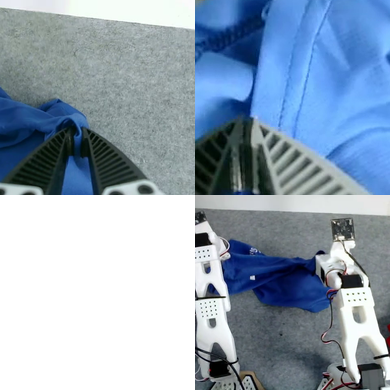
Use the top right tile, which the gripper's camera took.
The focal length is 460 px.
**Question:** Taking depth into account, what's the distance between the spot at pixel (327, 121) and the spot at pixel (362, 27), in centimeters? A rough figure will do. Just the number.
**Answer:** 3

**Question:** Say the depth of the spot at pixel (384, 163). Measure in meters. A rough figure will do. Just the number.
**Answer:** 0.16

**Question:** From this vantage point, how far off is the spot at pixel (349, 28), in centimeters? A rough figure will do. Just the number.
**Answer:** 15

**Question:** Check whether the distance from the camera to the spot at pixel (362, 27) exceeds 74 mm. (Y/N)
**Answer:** Y.

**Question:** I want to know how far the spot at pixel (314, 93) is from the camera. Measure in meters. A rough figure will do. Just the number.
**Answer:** 0.15

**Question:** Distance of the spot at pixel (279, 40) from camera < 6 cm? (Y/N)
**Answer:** N.

